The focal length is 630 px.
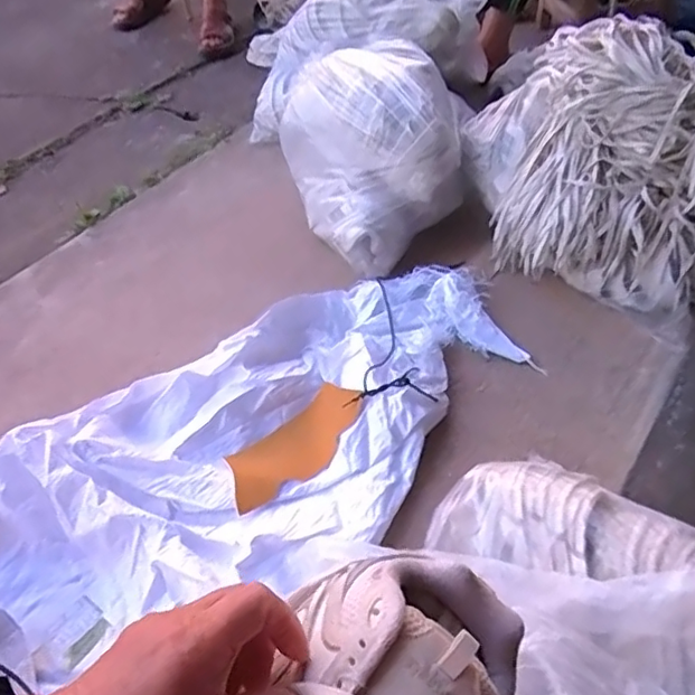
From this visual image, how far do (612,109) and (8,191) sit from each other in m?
1.431

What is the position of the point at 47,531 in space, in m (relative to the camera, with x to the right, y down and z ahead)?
(-0.415, 0.254, 0.860)

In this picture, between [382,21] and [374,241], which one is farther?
[382,21]

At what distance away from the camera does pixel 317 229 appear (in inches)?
51.47

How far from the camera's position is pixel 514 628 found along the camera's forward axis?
1.153 ft

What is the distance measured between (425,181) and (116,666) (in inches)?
41.21

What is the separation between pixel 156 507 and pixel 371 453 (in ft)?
1.032

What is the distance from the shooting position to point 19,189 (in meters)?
1.640

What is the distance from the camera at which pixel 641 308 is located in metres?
1.059

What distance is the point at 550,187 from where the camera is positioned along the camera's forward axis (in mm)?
1089

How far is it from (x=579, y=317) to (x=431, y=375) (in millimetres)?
313

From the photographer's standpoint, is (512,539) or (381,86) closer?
(512,539)

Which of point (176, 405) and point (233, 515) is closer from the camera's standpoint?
point (233, 515)

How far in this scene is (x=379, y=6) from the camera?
4.668ft

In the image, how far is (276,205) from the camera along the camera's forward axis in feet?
4.644

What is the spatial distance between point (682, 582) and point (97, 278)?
114.5cm

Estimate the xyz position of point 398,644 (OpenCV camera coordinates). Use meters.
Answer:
(0.025, 0.146, 0.308)

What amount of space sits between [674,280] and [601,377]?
8.08 inches

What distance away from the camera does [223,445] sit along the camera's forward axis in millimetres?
954

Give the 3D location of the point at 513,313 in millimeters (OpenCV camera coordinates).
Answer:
(290, -58, 1120)

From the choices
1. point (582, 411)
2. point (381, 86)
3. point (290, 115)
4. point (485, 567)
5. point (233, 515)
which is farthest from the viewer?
point (290, 115)

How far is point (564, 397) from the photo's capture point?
3.243ft

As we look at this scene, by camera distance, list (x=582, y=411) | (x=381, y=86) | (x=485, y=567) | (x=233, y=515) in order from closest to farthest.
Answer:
1. (x=485, y=567)
2. (x=233, y=515)
3. (x=582, y=411)
4. (x=381, y=86)
